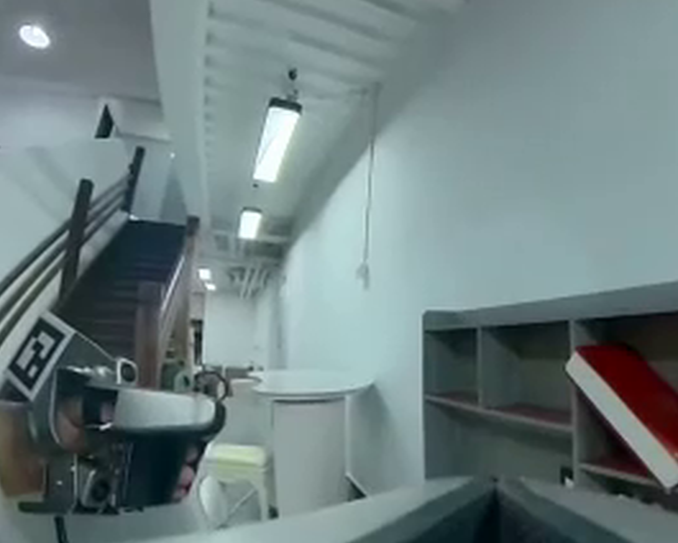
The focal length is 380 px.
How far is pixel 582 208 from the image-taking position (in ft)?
2.857

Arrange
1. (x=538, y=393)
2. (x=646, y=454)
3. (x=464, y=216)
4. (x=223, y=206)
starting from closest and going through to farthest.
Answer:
(x=646, y=454) → (x=538, y=393) → (x=464, y=216) → (x=223, y=206)

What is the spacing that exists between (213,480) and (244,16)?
261.7cm

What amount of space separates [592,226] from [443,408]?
0.816 metres

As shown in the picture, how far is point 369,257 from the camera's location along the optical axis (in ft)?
8.255

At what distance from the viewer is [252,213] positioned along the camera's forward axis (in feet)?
16.094

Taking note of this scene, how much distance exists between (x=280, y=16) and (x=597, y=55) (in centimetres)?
206.8

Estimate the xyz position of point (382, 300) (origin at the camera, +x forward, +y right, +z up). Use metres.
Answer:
(2.229, 0.241, -0.168)

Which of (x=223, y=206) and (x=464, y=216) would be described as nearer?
(x=464, y=216)

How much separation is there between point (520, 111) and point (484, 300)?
2.257 ft

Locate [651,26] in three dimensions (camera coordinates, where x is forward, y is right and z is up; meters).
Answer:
(0.669, 0.726, 0.660)

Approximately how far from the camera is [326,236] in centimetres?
384.3

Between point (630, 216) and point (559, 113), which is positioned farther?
point (559, 113)

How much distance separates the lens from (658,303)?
52.4 centimetres

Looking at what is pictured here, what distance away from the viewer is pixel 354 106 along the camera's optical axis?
3165mm

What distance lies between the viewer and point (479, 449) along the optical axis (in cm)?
114.8

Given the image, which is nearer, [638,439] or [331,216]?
[638,439]

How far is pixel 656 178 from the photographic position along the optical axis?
65.1 cm

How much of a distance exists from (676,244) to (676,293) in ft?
0.578

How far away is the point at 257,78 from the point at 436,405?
272.2 centimetres

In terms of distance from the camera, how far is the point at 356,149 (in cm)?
318.0

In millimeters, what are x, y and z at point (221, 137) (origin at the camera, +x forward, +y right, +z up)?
(3862, -1174, 1269)

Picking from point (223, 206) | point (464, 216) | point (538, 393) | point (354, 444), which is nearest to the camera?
point (538, 393)
